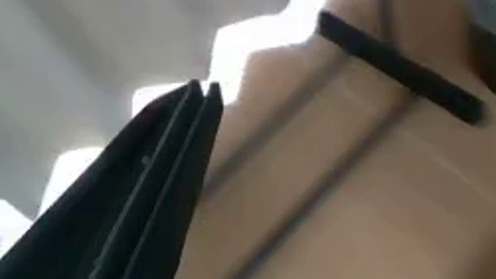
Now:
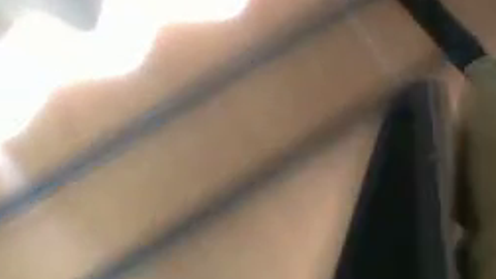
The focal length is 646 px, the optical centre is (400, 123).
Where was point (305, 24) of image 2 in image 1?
[297, 96]
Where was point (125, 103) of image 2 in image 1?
hidden
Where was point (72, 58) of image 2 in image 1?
hidden
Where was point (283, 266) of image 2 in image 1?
[338, 275]
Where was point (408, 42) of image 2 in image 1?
[382, 88]
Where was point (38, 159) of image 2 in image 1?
hidden
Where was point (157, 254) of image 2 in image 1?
out of view
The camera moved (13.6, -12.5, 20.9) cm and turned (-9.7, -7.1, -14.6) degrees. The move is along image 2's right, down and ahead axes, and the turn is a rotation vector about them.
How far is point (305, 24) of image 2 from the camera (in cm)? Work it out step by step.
Same point in image 1: (297, 96)
Lens distortion: small
With the camera's turn undone = (297, 96) rotated by (9.7, 7.1, 14.6) degrees = (400, -29)
Shift in x = 400 − 305 = 95 px
Pixels from centre = 400 − 400 = 0 px
Depth = (focal length × move right − pixels from centre × move ahead) / shift = (646 × 13.6 − 0 × 20.9) / 95 = (8785.6 − 0) / 95 = 8785.6 / 95 = 92.5 cm
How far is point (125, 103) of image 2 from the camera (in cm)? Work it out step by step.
Same point in image 1: hidden, so can't triangulate
Depth by eye ≈ 88.6 cm
